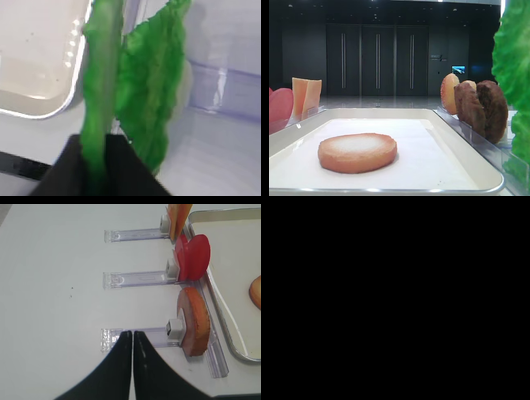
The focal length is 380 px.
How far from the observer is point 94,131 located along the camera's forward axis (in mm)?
104

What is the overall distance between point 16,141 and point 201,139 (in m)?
0.139

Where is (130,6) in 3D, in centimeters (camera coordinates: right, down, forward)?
(0.0, -6.5, 27.2)

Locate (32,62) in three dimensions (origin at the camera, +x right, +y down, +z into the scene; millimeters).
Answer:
(-73, -27, 282)

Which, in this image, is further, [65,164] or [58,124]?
[58,124]

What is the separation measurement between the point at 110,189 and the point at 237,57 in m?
0.202

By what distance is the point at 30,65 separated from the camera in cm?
28.2

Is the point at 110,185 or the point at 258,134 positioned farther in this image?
the point at 258,134

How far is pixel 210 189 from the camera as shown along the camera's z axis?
29.2 cm

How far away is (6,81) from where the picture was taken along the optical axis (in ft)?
0.935

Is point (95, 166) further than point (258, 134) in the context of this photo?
No

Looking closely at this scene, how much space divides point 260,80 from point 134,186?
21.1 centimetres

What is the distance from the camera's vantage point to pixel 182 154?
0.288m

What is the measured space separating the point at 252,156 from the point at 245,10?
4.03 inches

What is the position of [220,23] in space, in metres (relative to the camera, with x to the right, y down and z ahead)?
(0.062, -0.052, 0.271)

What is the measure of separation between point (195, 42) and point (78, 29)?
0.083m

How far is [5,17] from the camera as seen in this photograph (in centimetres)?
27.7

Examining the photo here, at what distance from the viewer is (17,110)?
0.878ft

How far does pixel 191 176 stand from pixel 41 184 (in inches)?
8.54

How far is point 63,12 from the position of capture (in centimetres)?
27.5

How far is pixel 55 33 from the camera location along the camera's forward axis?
27.7 centimetres
